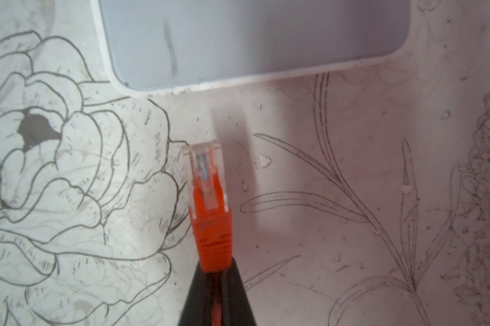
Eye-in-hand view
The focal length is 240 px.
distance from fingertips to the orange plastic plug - 33 millimetres
